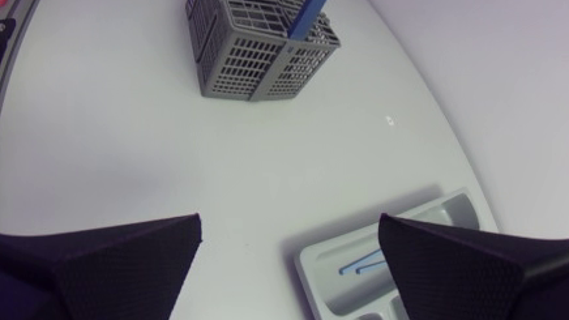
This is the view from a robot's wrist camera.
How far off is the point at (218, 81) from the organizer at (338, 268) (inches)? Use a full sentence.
The distance from the organizer at (338, 268) to the point at (218, 81) is 10.4 inches.
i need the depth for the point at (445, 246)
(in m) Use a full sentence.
Measured from the camera, the point at (445, 246) is 0.062 metres away.
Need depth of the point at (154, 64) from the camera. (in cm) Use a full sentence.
Measured from the camera, the point at (154, 64) is 34.7 centimetres away.
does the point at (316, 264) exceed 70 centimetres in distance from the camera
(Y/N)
N
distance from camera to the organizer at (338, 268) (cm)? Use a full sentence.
Looking through the camera, the organizer at (338, 268) is about 33.0 centimetres away.
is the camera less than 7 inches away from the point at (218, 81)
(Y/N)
N
